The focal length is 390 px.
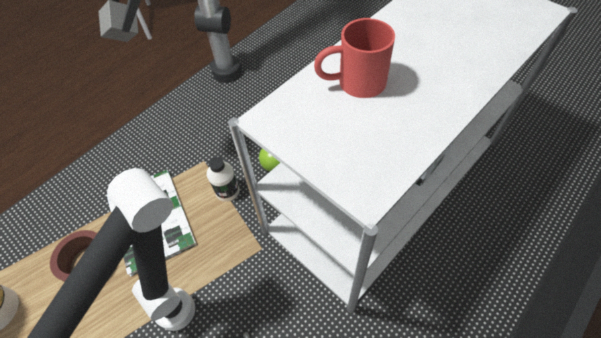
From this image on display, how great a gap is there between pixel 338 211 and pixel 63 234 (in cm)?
60.2

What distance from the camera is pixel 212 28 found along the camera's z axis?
2.998 feet

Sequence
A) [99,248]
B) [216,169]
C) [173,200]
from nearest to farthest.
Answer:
[99,248] → [216,169] → [173,200]

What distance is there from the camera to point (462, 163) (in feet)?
2.827

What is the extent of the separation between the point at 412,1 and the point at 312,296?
0.546 meters

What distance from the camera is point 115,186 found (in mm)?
452

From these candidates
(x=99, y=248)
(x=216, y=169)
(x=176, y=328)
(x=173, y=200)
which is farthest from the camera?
(x=173, y=200)

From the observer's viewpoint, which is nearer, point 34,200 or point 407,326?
point 407,326

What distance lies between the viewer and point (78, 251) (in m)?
0.794

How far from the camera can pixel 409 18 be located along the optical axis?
24.28 inches

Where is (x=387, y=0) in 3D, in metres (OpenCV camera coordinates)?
(0.273, -0.531, 1.219)

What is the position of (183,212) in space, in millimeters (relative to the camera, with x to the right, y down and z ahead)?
(-248, 93, 822)

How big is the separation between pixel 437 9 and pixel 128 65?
2.193 m

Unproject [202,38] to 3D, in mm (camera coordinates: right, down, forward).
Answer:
(-624, -834, 2479)

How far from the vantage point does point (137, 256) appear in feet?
1.707

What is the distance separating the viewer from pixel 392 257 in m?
0.750

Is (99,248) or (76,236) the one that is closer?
(99,248)

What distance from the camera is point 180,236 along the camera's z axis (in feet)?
2.597

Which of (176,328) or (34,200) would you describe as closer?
(176,328)

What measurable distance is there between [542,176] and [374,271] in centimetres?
44.0

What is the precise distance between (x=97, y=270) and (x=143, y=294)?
0.172 metres

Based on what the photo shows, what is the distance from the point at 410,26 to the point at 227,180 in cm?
44.3

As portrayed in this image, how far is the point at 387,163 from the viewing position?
467 mm
